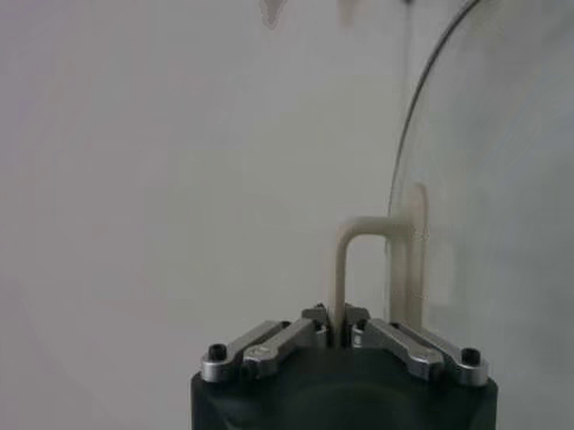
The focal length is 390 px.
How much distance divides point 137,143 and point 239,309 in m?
0.302

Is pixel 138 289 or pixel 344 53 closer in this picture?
pixel 344 53

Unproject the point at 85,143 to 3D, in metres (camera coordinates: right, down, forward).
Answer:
(-0.311, -0.111, 0.622)

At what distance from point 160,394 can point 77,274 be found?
0.764 ft

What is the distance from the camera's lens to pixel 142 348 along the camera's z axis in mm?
630

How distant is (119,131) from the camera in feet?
2.019

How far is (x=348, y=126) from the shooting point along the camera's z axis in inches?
22.91

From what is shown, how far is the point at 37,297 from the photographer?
25.30 inches

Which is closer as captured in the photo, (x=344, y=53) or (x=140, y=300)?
(x=344, y=53)

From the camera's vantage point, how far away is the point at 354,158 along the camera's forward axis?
0.583m

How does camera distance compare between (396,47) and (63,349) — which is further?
(63,349)

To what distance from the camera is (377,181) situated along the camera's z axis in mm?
582

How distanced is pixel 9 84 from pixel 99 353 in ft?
1.449

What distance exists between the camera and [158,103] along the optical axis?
607 millimetres

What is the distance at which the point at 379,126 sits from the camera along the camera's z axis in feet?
1.894

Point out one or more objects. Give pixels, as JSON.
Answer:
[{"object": "handle", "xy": [339, 271]}]

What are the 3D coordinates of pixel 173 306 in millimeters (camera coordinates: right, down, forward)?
(-178, 145, 622)

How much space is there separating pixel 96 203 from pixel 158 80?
215 mm
